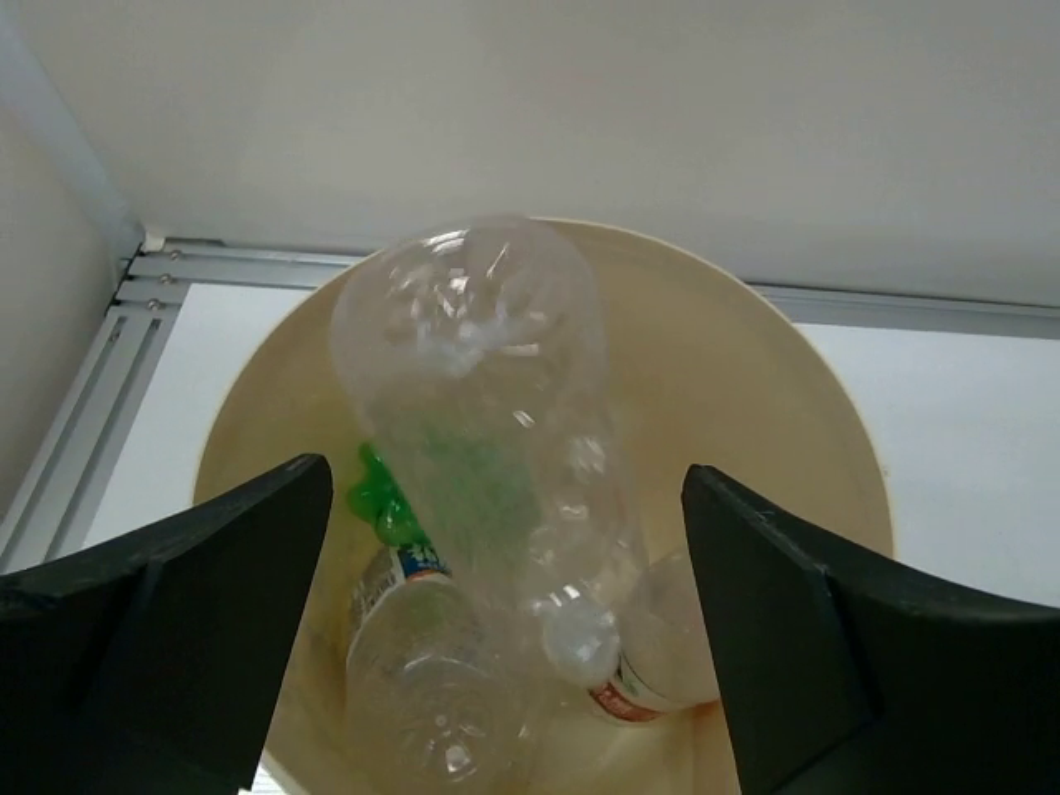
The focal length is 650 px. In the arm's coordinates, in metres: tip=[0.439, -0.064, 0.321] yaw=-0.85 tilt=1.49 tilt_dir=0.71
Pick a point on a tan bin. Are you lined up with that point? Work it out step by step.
Tan bin: pixel (719, 385)
Going straight down, the gripper lands at: (490, 651)
Offset right in the image ≈ 0.100 m
Offset up in the image ≈ 0.104 m
Image right, in the arm's axes = (cos(yaw), sin(yaw)) = (cos(-0.85), sin(-0.85)) = (0.660, -0.751)
Image up, in the arm's axes = (-sin(yaw), cos(yaw)) = (0.751, 0.660)
Move = offset right × image right + offset up × image up = 0.100 × (0.660, -0.751) + 0.104 × (0.751, 0.660) = (0.144, -0.006) m
Goal = tip + move = (0.439, -0.064) + (0.144, -0.006) = (0.583, -0.070) m
Distance to move = √(0.144² + (-0.006)²) = 0.144 m
Lined up (within 0.02 m)? 0.144 ≥ 0.02, so no
